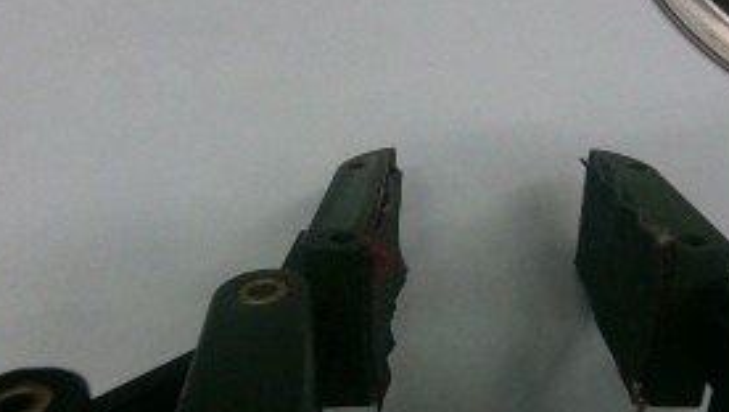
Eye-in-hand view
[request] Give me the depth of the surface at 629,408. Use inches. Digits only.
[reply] 3.7
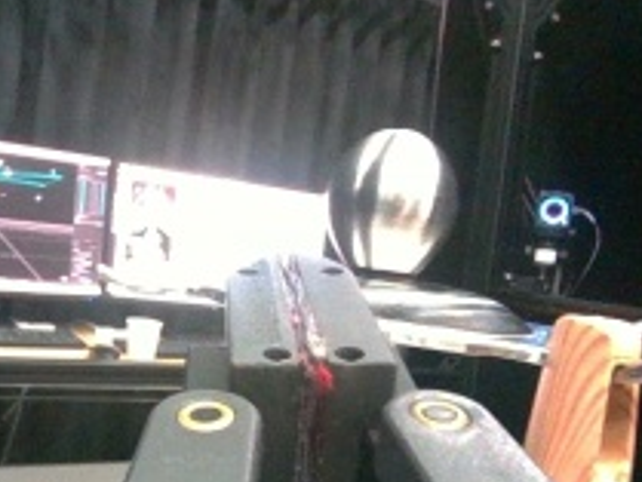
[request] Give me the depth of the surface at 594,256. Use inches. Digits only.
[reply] 57.5
